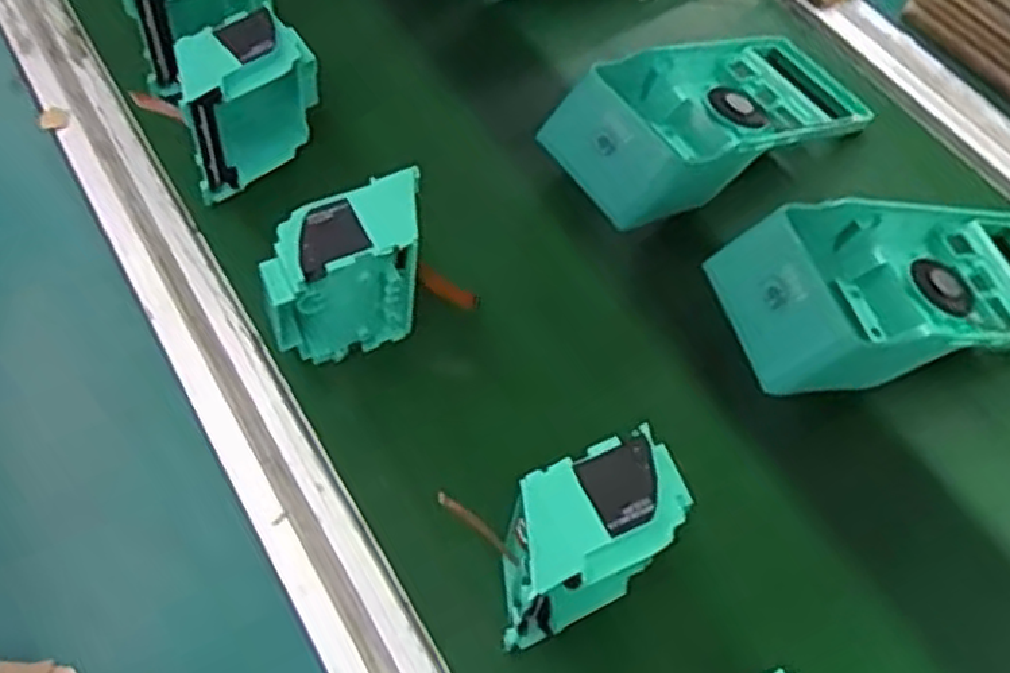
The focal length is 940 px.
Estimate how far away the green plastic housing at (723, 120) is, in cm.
50.9
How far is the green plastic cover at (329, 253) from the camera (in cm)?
42.4
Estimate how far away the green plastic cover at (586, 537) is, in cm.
35.7
